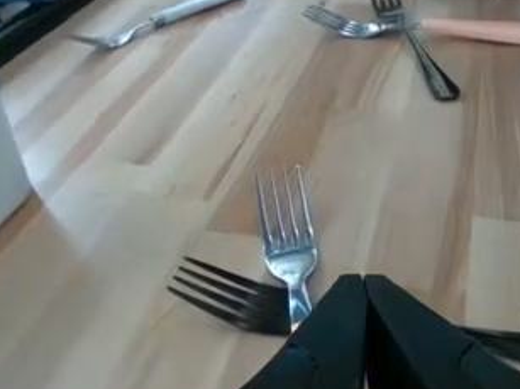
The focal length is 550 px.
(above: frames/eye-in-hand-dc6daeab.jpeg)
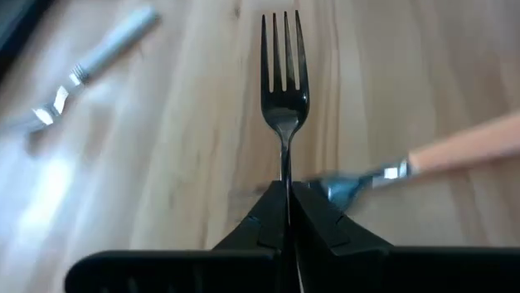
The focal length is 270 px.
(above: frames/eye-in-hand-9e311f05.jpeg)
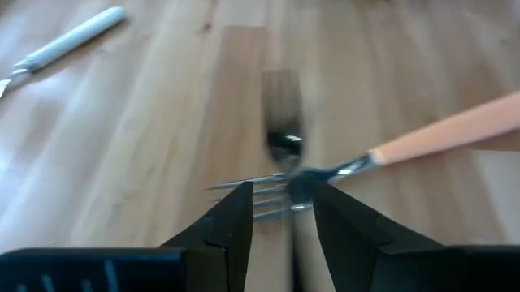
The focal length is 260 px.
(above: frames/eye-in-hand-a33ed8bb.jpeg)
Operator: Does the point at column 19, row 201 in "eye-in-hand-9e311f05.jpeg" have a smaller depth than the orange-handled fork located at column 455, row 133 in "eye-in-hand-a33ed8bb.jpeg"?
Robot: No.
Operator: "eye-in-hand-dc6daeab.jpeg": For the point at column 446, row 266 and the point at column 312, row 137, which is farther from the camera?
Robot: The point at column 312, row 137.
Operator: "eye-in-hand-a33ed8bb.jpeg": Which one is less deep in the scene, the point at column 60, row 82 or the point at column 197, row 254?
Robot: The point at column 197, row 254.
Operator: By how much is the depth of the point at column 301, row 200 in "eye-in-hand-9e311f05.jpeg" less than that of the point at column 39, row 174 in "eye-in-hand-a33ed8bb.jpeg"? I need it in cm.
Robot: 7.4 cm.
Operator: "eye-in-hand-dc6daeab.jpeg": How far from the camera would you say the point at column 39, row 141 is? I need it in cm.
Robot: 36.2 cm.
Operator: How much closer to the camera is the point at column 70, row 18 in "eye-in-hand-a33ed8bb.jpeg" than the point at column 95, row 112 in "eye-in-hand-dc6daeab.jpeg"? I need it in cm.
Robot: 14.1 cm.
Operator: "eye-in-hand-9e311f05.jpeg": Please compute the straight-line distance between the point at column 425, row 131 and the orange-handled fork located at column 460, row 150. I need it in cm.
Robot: 1.8 cm.
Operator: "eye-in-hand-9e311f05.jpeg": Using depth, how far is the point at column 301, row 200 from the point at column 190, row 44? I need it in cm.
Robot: 18.0 cm.
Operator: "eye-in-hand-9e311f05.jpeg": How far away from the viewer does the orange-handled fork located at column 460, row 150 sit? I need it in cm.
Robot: 13.0 cm.
